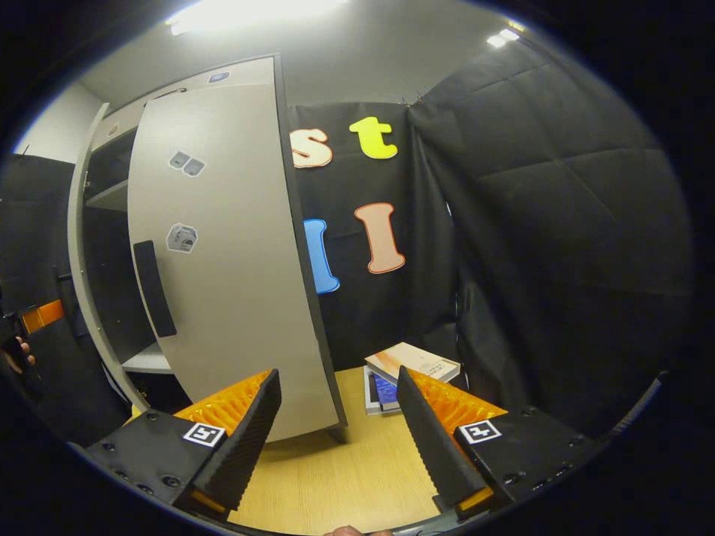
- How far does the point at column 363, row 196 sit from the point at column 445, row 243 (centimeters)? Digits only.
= 38.5
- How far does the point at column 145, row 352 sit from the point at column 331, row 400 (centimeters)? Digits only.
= 46.5
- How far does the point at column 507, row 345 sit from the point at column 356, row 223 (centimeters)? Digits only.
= 78.4
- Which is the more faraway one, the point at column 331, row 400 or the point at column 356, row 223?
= point at column 356, row 223
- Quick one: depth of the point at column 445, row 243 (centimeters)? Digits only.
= 90.7
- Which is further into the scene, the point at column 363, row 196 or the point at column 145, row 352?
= point at column 363, row 196
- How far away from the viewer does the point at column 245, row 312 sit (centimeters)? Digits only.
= 30.7
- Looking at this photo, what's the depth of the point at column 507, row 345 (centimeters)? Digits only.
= 73.0
